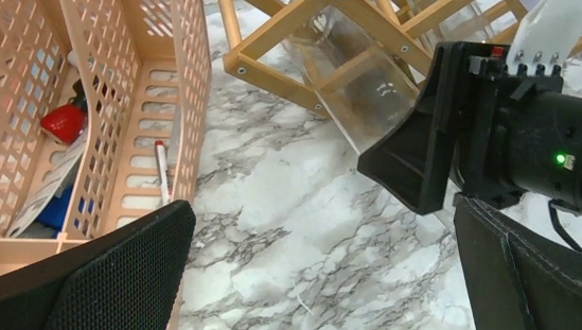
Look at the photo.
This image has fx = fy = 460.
Input: Give the depth of pixel <492, 311> relative to the camera.
[1] 11 centimeters
[2] 16 centimeters
[3] 8 centimeters
Output: 1
Input: Which one is deeper in the image, pixel <113, 161> or pixel <570, 310>?
[1] pixel <570, 310>
[2] pixel <113, 161>
Output: 2
Input: From the camera's point of view, is pixel <152, 84> or pixel <444, 11> farther away?
[1] pixel <444, 11>
[2] pixel <152, 84>
Output: 2
Input: Camera-to-pixel <542, 319> range?
[1] 16 centimeters
[2] 8 centimeters
[3] 31 centimeters
Output: 2
Input: What's the range from the camera to pixel <206, 196>?
[1] 51 centimeters
[2] 84 centimeters
Output: 1
